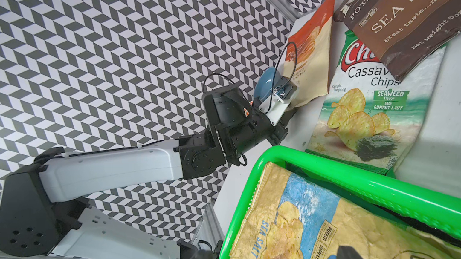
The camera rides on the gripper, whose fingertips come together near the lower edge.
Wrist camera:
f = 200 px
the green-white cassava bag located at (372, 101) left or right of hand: right
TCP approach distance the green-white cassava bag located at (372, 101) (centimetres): 25
